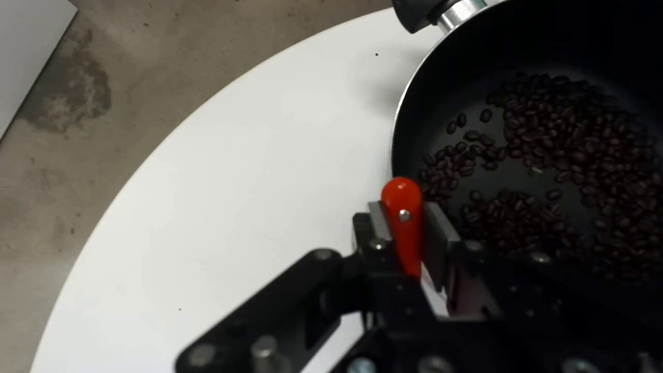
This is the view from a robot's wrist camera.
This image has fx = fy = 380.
**Question:** Quick one: the point at (204, 73) or the point at (575, 246), which is farther out from the camera?
**Answer:** the point at (204, 73)

**Question:** From the camera, how far is the point at (103, 183)?
**Answer:** 1.187 m

**Question:** Compare the point at (603, 282) with the point at (418, 151): which one is closer to the camera?
**Answer:** the point at (603, 282)

**Question:** Work out which of the point at (73, 255) and the point at (222, 95) is closer to the camera.
**Answer:** the point at (222, 95)

**Question:** How much is the distance from the point at (222, 95) to the point at (103, 183)?
**Answer:** 0.999 m

